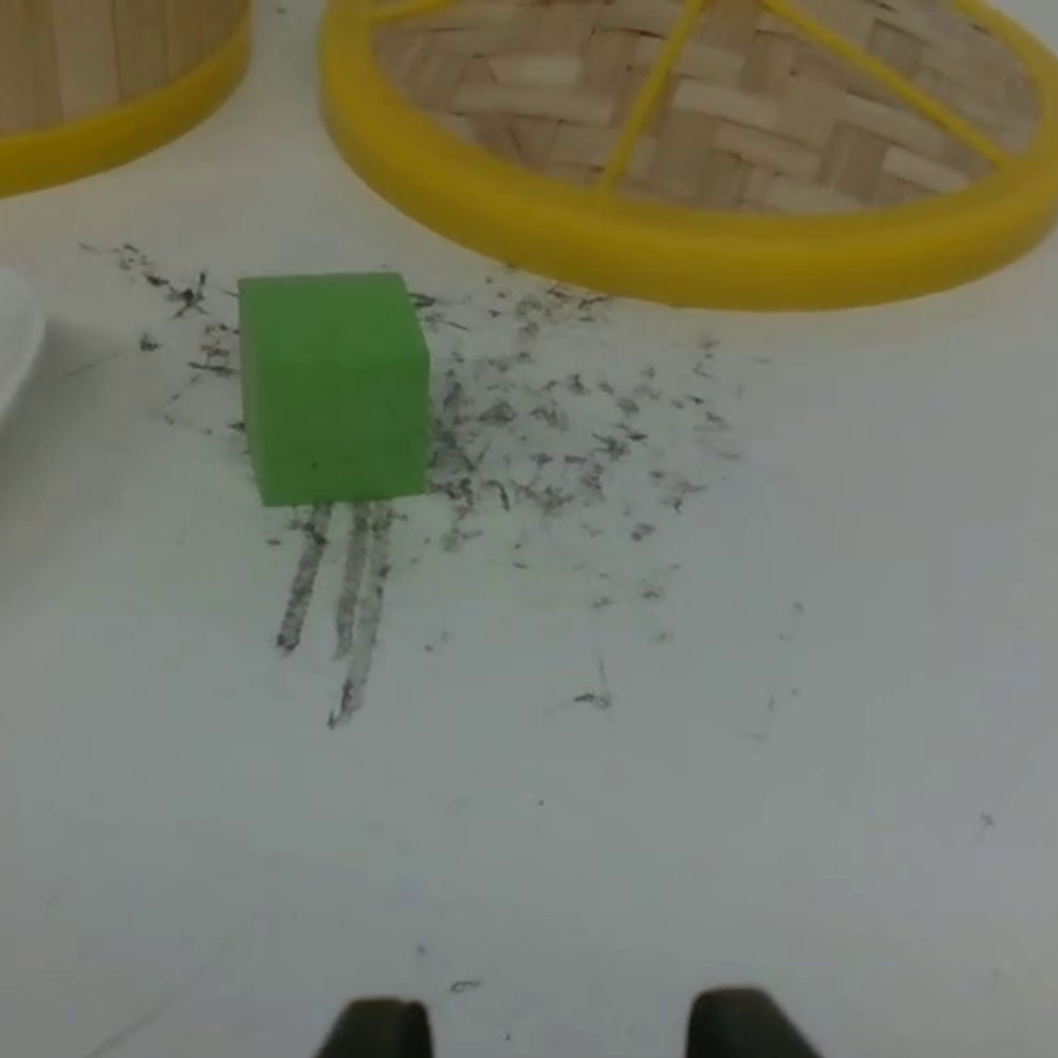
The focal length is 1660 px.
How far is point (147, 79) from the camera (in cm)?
44.1
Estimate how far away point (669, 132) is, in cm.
42.6
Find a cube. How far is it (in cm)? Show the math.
Position in the image: (337, 359)
Edges: (331, 274), (341, 501)
Apparent size = √((341 - 331)² + (501 - 274)²) = 227 px
Physical size ≈ 4.7 cm
Depth = focal length × physical size / apparent size = 1660 × 4.7 / 227 = 34.4 cm
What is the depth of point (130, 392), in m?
0.37
